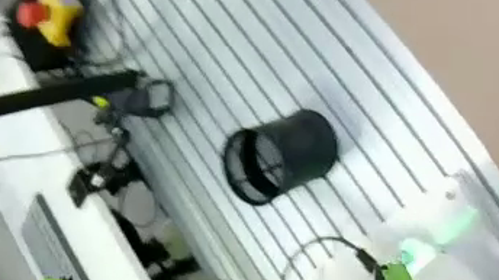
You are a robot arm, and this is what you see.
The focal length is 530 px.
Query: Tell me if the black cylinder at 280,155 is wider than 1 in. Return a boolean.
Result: True
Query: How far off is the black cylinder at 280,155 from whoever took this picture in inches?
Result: About 19.8 in
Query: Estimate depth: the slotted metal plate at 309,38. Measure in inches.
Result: About 21.6 in
